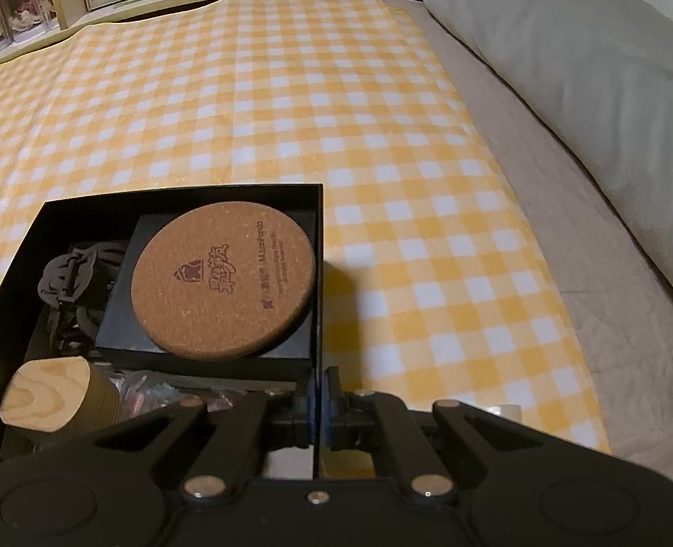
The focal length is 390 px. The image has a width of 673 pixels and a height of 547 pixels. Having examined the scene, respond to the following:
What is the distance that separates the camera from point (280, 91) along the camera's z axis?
373mm

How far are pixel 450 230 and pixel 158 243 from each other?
0.203 meters

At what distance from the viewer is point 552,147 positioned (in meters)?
0.361

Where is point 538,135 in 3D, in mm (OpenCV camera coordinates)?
(226, -154, 370)

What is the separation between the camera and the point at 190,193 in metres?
0.216

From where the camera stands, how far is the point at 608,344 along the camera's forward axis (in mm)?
233

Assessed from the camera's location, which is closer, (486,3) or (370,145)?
(370,145)

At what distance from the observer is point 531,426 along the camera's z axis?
0.198 m

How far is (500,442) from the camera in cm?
7.3

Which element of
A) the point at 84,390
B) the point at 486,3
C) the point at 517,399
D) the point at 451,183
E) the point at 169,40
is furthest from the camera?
the point at 169,40

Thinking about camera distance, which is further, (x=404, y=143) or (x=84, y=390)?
(x=404, y=143)

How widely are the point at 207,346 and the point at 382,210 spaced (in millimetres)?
176

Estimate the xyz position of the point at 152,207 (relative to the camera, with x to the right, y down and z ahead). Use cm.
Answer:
(-11.4, -4.1, 22.0)

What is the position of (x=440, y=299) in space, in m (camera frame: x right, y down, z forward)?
(0.068, 0.017, 0.248)

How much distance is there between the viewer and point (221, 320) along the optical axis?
6.71 inches

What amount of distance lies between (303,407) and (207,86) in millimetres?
397

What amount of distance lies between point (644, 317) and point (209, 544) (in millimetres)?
343

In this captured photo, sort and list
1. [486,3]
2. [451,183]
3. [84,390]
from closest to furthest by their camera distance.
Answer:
[84,390] → [451,183] → [486,3]

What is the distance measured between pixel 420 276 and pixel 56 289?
237 millimetres

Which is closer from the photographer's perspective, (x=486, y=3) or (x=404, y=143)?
(x=404, y=143)

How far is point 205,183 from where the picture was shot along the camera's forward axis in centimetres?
30.2

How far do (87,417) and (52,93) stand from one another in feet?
1.582

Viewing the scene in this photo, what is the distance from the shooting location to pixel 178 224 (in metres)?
0.205
